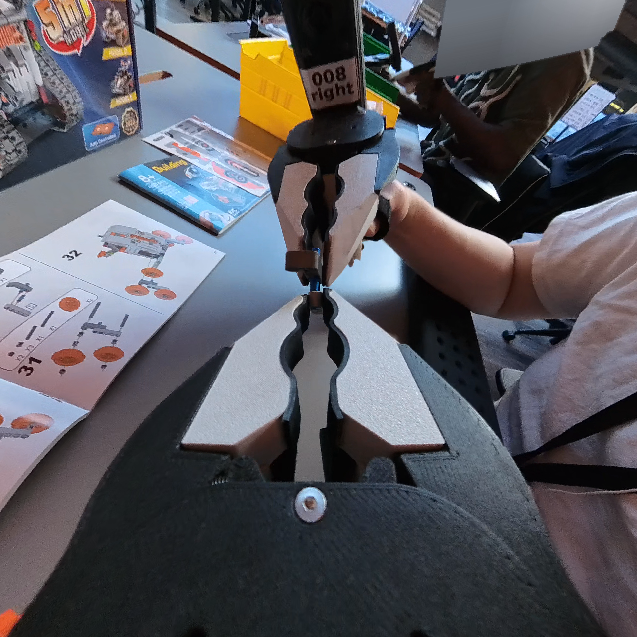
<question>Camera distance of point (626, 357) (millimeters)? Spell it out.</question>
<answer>two hundred twenty-two millimetres</answer>
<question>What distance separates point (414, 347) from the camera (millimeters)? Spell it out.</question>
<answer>three hundred eight millimetres</answer>
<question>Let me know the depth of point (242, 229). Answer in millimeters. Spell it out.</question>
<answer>three hundred twenty-six millimetres</answer>
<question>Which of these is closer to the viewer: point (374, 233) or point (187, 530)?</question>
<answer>point (187, 530)</answer>
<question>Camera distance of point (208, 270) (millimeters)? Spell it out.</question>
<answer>two hundred seventy-one millimetres</answer>
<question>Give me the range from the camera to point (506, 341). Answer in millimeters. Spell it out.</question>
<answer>one thousand six hundred eighty-two millimetres</answer>
